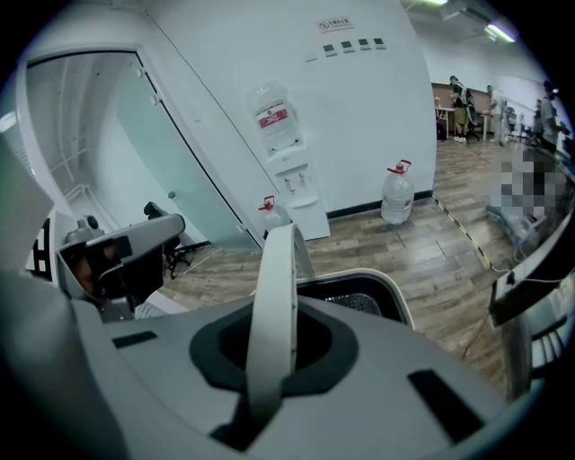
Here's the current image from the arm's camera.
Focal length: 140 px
Pick the farther one: the arched white handle at (274, 288) or point (269, 102). Format: JSON
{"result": "point (269, 102)"}
Would you say point (256, 218) sits under 190 centimetres away from the camera? Format: JSON
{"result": true}
From the camera's point of view, is point (193, 158) or point (205, 216) farther away? Format: JSON
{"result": "point (205, 216)"}
Tell me how far it is between point (269, 102) and the arched white handle at (274, 288). In centimeters, please. Format: JSON
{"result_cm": 94.8}
Compute the depth of point (213, 120) in camera coordinates. In centimeters, please. Format: JSON
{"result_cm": 87.4}
